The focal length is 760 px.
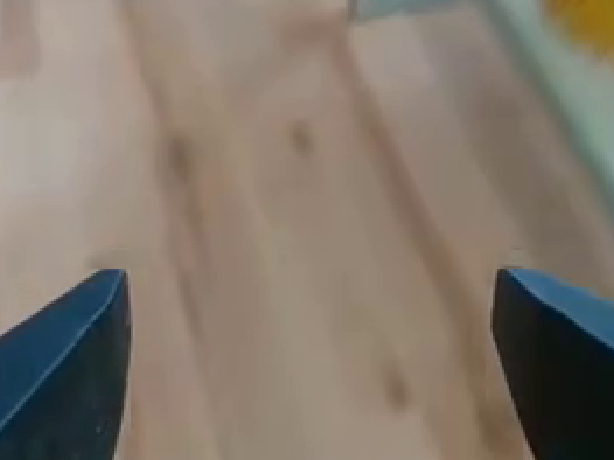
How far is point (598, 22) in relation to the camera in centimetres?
27.9

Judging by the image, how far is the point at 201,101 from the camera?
16.95 inches

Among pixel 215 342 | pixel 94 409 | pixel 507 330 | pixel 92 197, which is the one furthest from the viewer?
pixel 92 197

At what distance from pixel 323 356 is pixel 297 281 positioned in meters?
0.040

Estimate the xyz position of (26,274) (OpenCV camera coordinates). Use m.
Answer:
(-0.140, 0.022, 0.372)

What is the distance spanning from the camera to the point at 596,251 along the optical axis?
1.326 ft

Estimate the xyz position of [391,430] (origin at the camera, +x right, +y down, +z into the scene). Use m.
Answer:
(0.037, 0.090, 0.352)

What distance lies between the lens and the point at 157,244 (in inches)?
15.19

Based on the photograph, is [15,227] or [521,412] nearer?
[521,412]

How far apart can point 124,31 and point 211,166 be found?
0.113 metres

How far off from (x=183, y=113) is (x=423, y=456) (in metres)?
0.220

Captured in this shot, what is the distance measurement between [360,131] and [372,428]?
16.4 cm

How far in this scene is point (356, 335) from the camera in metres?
0.372

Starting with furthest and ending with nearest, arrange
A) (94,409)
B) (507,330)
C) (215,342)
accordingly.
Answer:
(215,342), (507,330), (94,409)

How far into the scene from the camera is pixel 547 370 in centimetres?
9.6

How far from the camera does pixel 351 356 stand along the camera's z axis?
1.202 ft

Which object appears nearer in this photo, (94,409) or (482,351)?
(94,409)

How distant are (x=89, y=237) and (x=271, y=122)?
0.394ft

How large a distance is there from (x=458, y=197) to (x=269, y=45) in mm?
146

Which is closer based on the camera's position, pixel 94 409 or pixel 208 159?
pixel 94 409

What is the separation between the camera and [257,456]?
341 millimetres

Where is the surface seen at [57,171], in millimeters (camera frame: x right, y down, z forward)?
(-135, -32, 401)

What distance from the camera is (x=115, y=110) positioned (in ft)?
1.388
